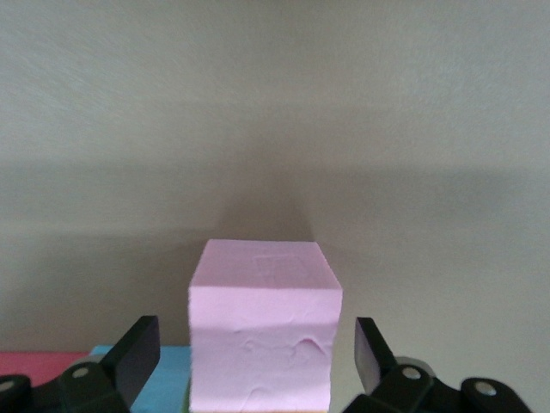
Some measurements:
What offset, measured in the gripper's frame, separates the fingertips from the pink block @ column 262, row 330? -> 0.5 centimeters right, 2.1 centimeters up, 3.9 centimeters back
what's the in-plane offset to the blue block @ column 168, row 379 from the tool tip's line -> 4.8 centimeters left, 2.8 centimeters down
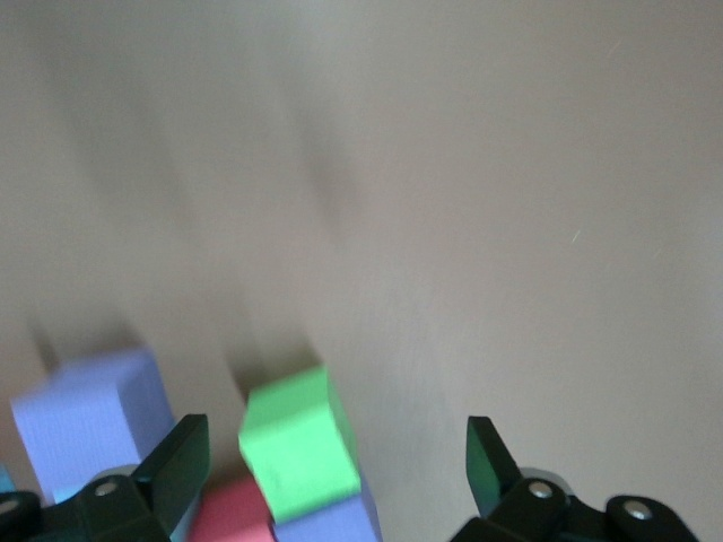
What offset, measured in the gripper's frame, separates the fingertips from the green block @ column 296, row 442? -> 3.0 centimeters left, 4.4 centimeters down, 9.0 centimeters forward
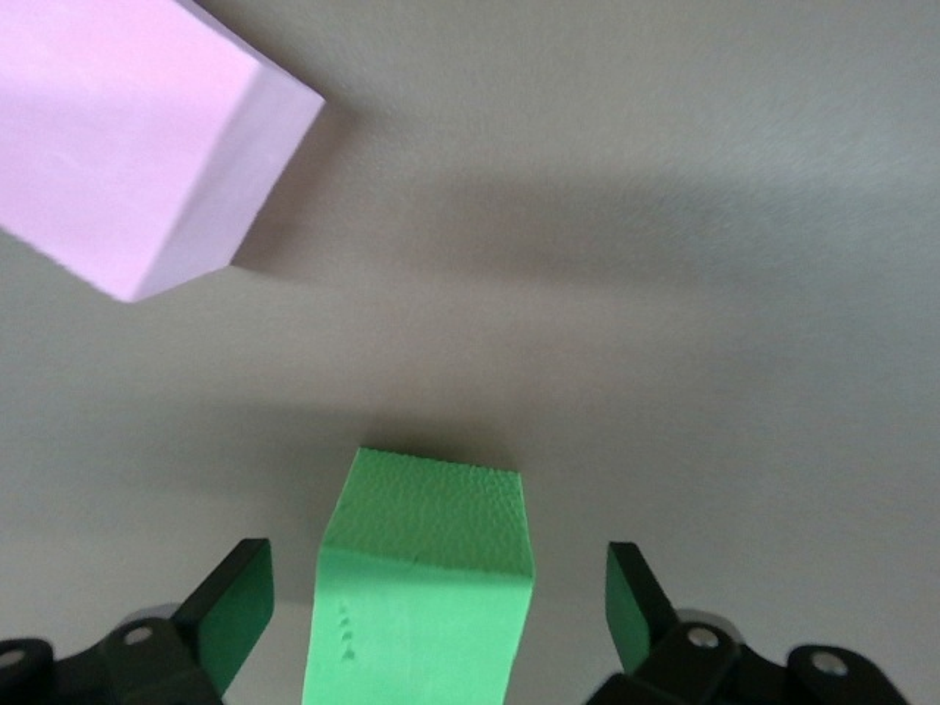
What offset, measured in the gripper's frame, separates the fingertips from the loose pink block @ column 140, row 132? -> 6.0 centimeters left, 11.3 centimeters up, 3.6 centimeters back
